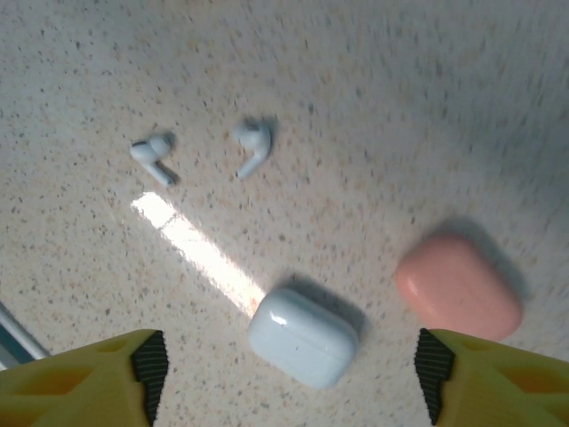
Query: If this image were displayed normally, would the salmon-pink case at (459, 286) show up on the right or left half?
Result: right
Query: If this photo were printed on thin paper, held up to a light and viewed from the back, on which side would the salmon-pink case at (459, 286) be: right or left?
Result: left
